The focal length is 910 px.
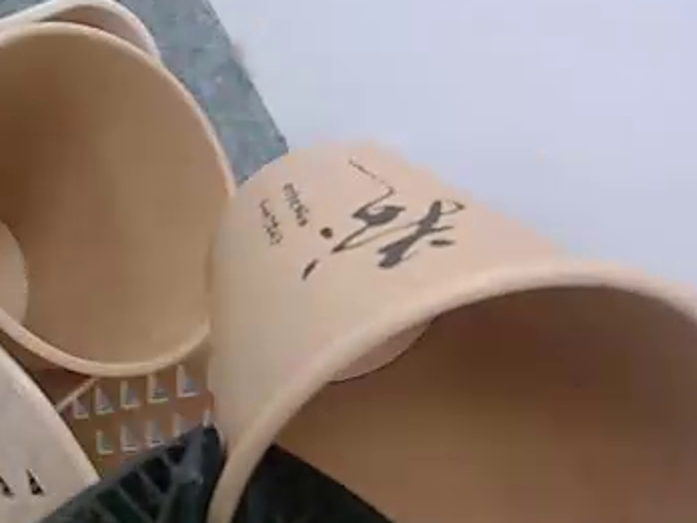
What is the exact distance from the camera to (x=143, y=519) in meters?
0.104

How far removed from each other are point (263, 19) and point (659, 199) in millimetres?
217

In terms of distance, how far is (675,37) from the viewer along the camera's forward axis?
0.377 meters

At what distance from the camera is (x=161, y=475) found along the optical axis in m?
0.116

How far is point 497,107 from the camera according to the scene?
0.425 meters

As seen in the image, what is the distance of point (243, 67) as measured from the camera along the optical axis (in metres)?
0.494

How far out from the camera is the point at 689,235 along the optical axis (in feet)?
1.302

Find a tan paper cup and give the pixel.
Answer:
(503, 411)

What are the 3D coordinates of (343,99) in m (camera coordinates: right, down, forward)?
(-0.003, -0.083, 0.468)

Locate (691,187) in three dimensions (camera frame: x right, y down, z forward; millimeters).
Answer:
(140, -30, 391)

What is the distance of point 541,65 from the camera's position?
408 millimetres

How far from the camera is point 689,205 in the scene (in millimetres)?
393
